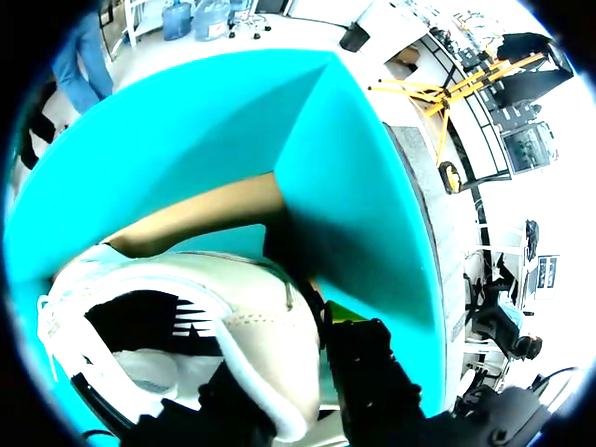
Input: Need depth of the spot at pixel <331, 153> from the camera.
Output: 9.5cm
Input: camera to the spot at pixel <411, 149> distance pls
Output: 27.4cm
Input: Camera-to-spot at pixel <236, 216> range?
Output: 17.3cm
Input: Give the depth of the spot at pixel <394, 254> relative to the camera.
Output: 8.0cm
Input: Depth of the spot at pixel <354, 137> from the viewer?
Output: 7.5cm
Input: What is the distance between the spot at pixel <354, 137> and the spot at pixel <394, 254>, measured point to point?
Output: 5.4cm
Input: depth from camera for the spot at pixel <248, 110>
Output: 8.5cm
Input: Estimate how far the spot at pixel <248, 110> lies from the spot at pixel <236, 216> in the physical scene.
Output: 10.6cm
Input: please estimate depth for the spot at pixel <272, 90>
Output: 7.6cm
